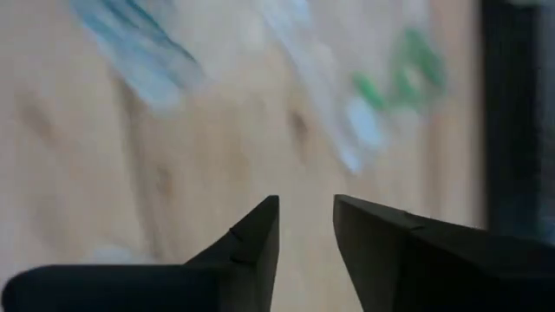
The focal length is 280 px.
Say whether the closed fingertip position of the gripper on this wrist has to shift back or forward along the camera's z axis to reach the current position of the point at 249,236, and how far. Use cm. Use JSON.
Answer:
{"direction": "back", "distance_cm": 3.9}

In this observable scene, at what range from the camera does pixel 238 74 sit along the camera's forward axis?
0.225m

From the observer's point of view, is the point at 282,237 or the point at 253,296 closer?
the point at 253,296

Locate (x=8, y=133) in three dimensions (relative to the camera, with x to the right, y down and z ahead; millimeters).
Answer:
(-174, -16, 179)

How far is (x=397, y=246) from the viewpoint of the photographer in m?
0.066

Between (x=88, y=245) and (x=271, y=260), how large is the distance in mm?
186

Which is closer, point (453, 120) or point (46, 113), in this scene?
point (46, 113)

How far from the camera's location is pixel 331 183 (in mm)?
264

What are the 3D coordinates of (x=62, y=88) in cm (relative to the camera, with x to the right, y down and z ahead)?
(-14.5, -4.6, 18.6)

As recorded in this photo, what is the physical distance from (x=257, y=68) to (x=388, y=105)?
0.136 metres

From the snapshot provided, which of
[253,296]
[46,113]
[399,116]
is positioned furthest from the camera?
[399,116]

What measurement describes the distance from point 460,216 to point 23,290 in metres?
0.386

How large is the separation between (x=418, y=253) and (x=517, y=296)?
2.4cm

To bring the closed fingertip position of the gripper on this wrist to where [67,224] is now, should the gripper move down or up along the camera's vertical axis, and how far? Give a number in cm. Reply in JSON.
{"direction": "down", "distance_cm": 2.8}

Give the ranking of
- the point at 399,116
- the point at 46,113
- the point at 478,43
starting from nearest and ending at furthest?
the point at 46,113, the point at 399,116, the point at 478,43

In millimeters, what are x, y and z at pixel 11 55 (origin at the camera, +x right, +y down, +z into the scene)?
(-168, -64, 176)

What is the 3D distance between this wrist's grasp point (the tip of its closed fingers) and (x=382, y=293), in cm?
4.6

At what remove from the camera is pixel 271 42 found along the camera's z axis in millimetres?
231

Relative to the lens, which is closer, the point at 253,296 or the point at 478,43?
the point at 253,296

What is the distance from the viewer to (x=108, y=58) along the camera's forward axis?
7.63 inches

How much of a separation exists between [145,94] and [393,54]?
0.742 ft

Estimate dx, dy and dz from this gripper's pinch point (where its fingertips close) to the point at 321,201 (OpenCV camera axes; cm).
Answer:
(2.8, 2.2, 15.3)

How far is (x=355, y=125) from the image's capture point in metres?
0.264

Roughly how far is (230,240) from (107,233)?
18.1cm

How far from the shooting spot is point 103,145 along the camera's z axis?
0.649 feet

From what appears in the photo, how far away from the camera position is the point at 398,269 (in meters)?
0.062

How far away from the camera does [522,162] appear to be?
32.2 cm
